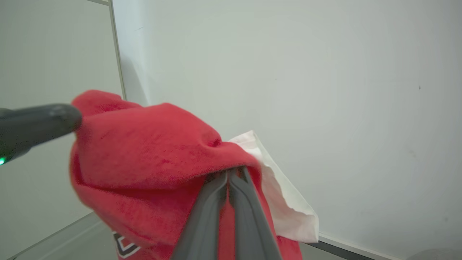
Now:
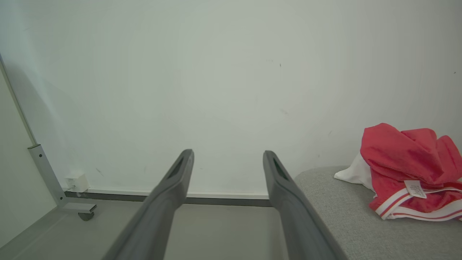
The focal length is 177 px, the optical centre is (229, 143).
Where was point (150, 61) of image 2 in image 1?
[252, 64]
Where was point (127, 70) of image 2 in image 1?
[227, 73]
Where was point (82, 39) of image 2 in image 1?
[190, 41]
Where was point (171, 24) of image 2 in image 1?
[284, 23]
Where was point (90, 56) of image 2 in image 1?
[195, 58]
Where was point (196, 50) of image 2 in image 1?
[310, 53]
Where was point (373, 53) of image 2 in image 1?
out of view
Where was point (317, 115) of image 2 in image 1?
out of view
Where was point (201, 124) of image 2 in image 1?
[296, 139]
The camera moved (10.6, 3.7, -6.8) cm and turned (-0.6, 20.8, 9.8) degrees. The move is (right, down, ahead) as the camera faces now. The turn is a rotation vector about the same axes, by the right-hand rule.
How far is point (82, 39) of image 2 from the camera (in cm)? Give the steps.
Same point in image 1: (190, 41)
Lens distortion: small
Without the rotation = (190, 41) rotated by (0.6, -20.8, -9.8) degrees = (91, 35)
Shift in x = 91 - 82 = 9 px, too small to triangulate
Estimated depth: about 65.0 cm
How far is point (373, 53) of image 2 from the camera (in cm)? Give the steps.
Same point in image 1: out of view, so can't triangulate
Estimated depth: about 52.6 cm
